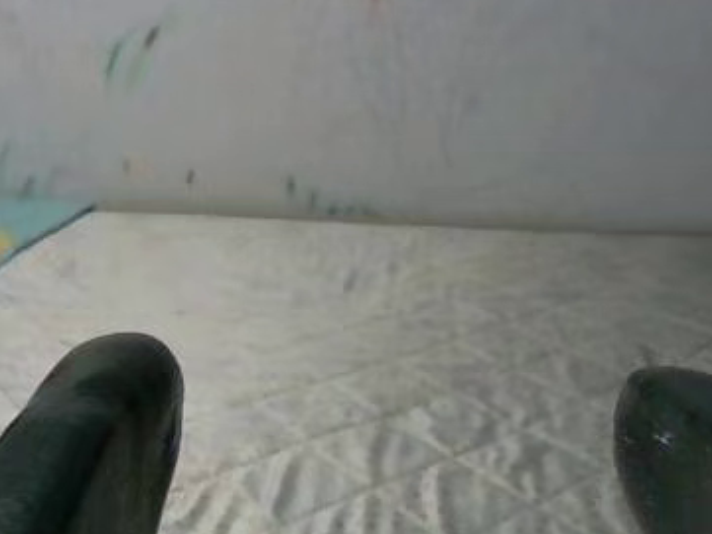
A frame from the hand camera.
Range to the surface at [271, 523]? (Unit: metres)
Its depth is about 0.638 metres.
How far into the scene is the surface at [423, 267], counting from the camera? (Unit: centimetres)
122.3 centimetres or so.
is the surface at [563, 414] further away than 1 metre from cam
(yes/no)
No.
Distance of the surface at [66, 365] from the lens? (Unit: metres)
About 0.090 metres from the camera.
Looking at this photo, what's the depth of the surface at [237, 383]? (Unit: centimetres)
It's roughly 86.6 centimetres from the lens.
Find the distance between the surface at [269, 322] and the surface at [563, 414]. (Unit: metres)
Roughly 0.388 metres in a straight line.
